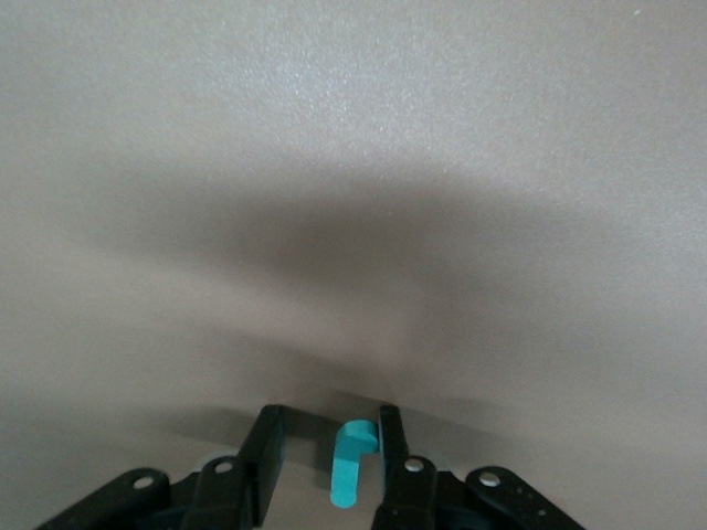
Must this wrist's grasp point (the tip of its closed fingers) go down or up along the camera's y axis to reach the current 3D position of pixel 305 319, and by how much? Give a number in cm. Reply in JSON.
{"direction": "up", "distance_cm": 4.5}

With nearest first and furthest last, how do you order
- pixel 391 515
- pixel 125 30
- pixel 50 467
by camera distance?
pixel 391 515, pixel 125 30, pixel 50 467

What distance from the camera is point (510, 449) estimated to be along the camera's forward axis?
0.158m

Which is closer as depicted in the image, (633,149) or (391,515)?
(391,515)

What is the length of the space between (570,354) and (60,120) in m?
0.182

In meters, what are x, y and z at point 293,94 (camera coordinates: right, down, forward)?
(-0.019, -0.052, 0.127)

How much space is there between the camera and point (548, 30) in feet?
0.401

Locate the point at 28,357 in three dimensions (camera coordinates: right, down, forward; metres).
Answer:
(-0.116, 0.031, 0.150)

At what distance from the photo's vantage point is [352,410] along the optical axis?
15.4 cm

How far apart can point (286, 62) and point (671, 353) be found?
6.29 inches

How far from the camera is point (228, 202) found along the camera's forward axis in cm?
13.6

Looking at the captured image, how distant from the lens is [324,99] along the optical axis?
0.128 meters

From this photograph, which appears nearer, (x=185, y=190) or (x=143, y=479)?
(x=143, y=479)

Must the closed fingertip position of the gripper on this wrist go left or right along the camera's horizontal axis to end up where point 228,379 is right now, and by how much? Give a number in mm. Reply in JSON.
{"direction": "left", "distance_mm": 35}

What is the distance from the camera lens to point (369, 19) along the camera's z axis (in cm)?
12.2

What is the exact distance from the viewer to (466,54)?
0.124 metres

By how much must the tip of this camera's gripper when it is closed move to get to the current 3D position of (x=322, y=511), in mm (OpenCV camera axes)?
(-3, 32, 1)

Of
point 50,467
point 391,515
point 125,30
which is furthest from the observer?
point 50,467

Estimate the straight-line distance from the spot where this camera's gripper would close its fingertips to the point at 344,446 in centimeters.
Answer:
1.7

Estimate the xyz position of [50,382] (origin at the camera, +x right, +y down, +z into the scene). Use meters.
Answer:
(-0.110, 0.040, 0.152)

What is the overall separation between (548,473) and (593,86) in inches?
5.34

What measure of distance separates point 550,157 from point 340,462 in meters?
0.122

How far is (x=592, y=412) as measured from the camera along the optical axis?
0.154 m

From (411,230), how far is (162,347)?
9.4 cm

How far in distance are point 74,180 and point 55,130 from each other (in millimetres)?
15

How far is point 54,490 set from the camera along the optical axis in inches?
6.45

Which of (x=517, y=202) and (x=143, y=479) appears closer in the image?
(x=143, y=479)
